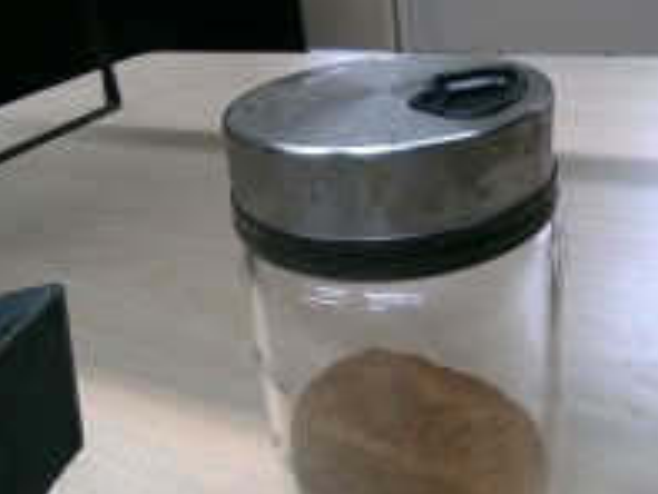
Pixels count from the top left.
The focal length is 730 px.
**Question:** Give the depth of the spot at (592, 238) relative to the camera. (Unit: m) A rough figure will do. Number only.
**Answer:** 0.28

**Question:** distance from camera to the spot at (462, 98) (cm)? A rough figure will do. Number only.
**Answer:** 11

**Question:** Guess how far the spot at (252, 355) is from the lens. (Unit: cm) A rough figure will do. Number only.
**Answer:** 25

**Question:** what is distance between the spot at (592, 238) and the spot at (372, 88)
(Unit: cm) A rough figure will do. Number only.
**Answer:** 19

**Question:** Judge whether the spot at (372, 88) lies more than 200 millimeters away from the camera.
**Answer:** No.

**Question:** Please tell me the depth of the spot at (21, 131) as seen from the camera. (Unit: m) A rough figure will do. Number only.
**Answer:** 0.53

